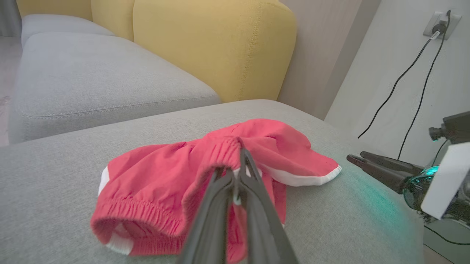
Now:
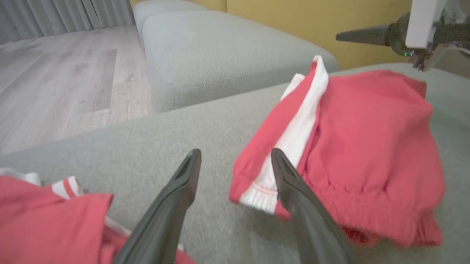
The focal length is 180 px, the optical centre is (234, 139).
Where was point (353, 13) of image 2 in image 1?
[227, 58]
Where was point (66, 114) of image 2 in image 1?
out of view
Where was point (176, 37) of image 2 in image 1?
[51, 62]
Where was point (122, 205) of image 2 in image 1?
out of view
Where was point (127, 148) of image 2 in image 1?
out of view
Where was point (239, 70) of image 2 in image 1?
[111, 102]
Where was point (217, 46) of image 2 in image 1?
[93, 76]
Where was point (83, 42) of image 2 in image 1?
out of view
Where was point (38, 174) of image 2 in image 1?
out of view
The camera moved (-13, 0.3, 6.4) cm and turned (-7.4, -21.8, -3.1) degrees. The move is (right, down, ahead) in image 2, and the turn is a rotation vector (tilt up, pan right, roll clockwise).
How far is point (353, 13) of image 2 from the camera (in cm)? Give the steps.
Same point in image 1: (227, 58)
Lens distortion: too large to triangulate
Depth by eye: about 53.6 cm
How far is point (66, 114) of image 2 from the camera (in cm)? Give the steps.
Same point in image 1: out of view, so can't triangulate
Depth by eye: about 88.5 cm
